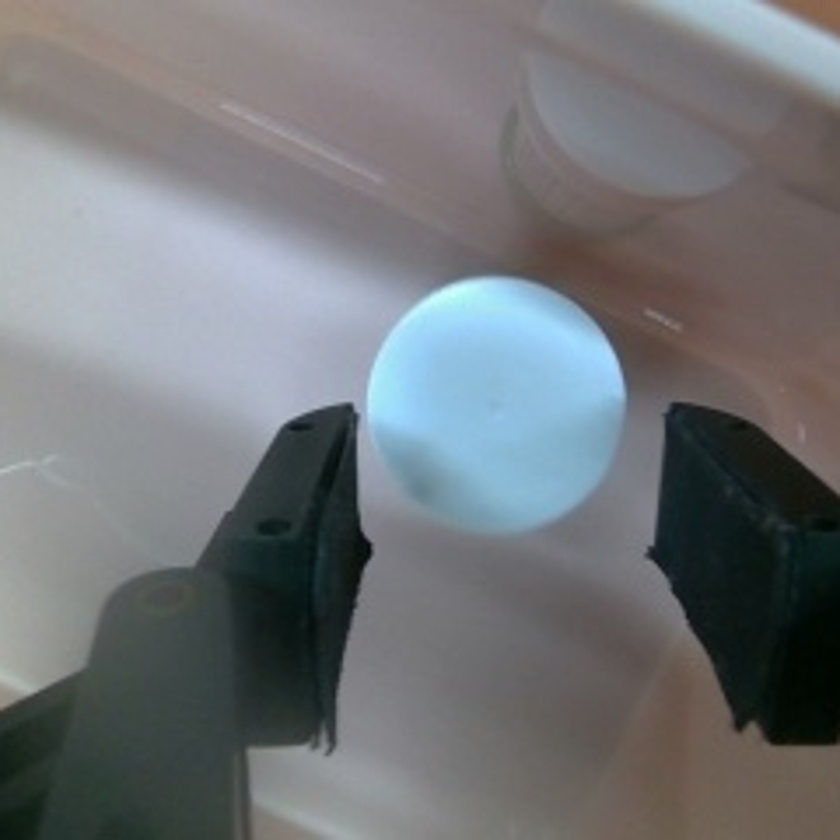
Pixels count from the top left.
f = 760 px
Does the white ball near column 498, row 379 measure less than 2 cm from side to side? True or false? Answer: false
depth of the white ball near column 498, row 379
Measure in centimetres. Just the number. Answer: 11.7
